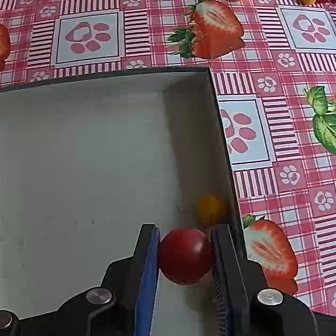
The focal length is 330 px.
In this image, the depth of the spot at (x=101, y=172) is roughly 27.2 centimeters.
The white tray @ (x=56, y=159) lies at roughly 27.4 centimeters from the camera.
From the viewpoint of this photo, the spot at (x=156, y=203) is 26.6 centimeters away.
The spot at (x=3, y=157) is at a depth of 27.3 centimeters.
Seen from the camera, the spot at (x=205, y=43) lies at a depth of 31.6 centimeters.
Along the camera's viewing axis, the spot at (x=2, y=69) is 30.2 centimeters out.
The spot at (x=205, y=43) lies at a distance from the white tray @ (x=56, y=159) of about 18.6 centimeters.
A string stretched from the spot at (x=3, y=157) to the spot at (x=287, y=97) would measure 27.6 centimeters.
